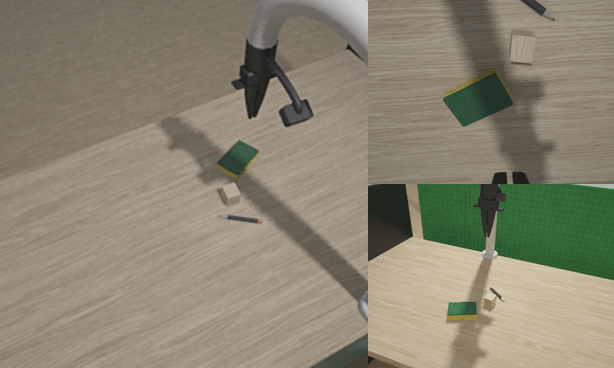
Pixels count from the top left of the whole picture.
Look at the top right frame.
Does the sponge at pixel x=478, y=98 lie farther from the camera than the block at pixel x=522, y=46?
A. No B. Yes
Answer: B. Yes
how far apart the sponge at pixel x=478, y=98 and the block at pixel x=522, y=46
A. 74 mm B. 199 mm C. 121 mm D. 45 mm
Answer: C. 121 mm
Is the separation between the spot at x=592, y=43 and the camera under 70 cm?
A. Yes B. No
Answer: A. Yes
